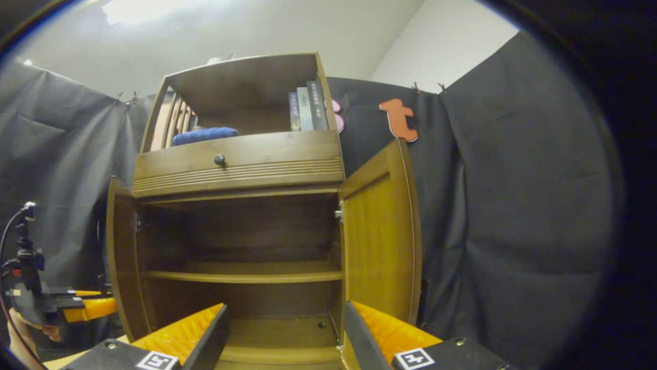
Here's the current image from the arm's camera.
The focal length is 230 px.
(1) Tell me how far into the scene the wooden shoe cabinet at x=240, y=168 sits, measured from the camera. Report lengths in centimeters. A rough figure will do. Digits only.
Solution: 48
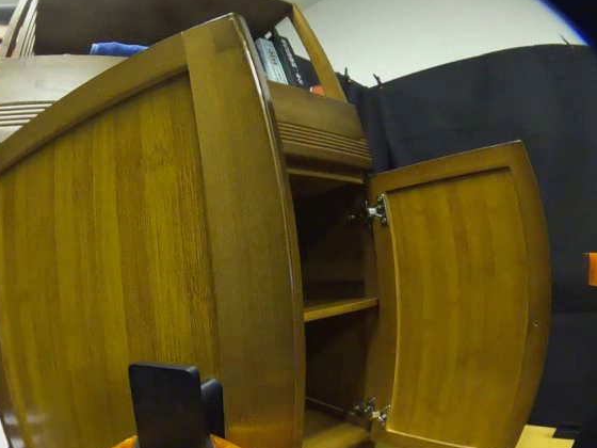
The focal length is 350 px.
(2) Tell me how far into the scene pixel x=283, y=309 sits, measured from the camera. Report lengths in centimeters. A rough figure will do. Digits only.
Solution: 13
